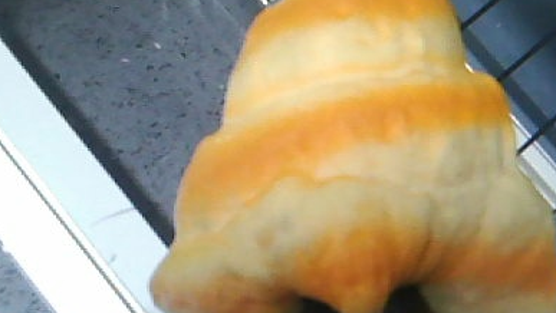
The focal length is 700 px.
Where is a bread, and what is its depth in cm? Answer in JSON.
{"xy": [358, 175], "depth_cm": 11.2}
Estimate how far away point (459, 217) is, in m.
0.117
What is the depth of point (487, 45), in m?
0.304
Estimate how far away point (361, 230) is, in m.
0.108
